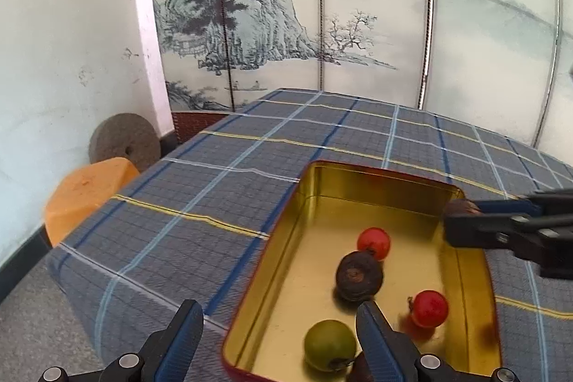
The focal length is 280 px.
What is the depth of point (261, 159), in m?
0.406
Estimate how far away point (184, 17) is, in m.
1.131
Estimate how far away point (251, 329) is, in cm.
20.4
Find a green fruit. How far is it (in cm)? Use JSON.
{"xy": [328, 340], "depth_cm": 16.4}
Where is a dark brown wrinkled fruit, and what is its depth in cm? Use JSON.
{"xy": [359, 274], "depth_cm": 21.4}
